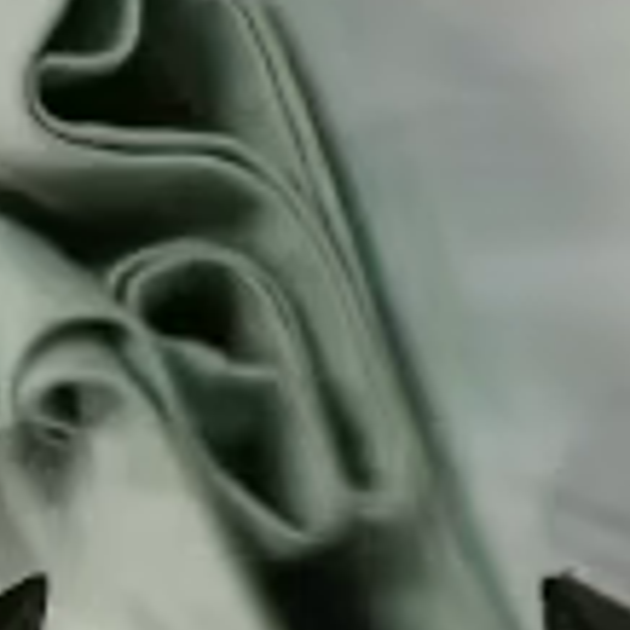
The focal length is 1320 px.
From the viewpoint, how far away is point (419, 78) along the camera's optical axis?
0.570ft

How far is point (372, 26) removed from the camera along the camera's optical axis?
0.178 m

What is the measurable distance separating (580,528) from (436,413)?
0.027 m

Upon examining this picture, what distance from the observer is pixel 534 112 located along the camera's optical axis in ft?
0.543

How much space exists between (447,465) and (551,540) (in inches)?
0.76

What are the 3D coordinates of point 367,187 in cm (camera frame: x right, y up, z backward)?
(0.7, 1.8, -18.8)

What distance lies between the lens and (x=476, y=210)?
0.578 ft

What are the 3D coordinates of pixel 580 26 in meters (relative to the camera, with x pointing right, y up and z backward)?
(0.031, 0.033, -0.155)

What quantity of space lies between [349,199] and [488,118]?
0.092 feet

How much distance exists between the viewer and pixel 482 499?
7.78 inches

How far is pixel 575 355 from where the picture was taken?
175mm

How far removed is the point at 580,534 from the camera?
187mm

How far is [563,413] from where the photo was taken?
7.09 inches

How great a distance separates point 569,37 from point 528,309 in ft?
0.124

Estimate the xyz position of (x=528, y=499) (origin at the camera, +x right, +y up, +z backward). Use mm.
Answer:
(31, -27, -191)

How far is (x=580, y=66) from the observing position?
15.7cm
